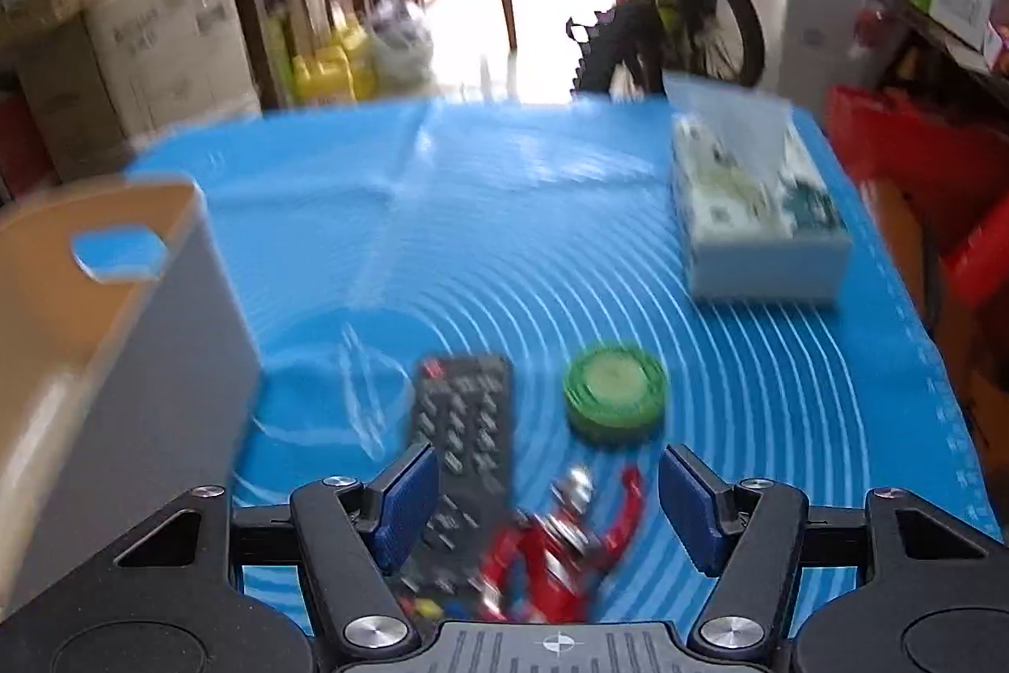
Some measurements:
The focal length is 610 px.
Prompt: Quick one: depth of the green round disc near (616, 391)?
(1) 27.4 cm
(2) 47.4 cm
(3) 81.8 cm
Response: 1

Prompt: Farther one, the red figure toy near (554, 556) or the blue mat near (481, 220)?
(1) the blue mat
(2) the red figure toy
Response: 1

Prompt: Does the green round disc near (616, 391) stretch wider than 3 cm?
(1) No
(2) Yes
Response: 2

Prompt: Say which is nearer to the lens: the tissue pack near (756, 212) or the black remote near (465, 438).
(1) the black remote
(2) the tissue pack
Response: 1

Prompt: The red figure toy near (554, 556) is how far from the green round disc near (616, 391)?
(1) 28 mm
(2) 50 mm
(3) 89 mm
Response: 3

